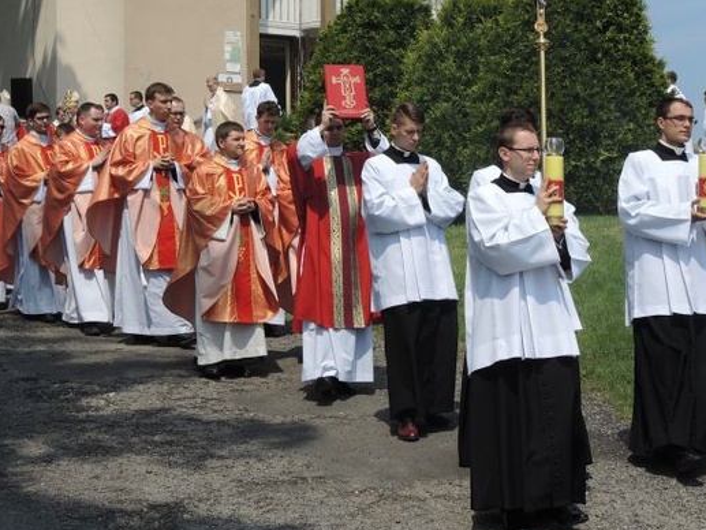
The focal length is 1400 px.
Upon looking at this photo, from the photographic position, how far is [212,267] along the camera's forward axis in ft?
35.0

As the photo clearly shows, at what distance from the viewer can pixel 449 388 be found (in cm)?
878

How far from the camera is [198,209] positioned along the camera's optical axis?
10775mm

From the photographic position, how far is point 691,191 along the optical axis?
786 centimetres

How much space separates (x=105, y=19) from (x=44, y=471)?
1874cm

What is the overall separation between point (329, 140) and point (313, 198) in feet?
1.56

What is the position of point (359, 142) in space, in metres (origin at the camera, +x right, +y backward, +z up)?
(0.11, -21.89, 1.91)

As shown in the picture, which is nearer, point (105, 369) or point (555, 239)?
point (555, 239)

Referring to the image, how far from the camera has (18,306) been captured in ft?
48.5

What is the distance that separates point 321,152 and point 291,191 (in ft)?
4.63

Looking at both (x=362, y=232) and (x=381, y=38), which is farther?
(x=381, y=38)

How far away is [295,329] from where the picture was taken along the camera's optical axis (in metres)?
10.3

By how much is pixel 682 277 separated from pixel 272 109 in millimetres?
4978

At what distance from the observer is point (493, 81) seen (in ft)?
63.4

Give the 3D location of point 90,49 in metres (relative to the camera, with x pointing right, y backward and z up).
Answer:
(-4.77, -25.63, 3.92)

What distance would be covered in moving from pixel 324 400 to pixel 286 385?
65 centimetres

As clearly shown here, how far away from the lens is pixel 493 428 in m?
6.74

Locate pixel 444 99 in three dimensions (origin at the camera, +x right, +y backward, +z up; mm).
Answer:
(1292, -19728, 2344)

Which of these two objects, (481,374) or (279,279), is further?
(279,279)

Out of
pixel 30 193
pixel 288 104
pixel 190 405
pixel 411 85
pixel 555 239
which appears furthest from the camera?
pixel 288 104

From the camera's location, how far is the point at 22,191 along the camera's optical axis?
14471 mm

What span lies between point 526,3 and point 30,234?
8.37 m

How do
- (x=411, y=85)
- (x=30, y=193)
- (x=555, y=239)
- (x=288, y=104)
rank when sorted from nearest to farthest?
1. (x=555, y=239)
2. (x=30, y=193)
3. (x=411, y=85)
4. (x=288, y=104)
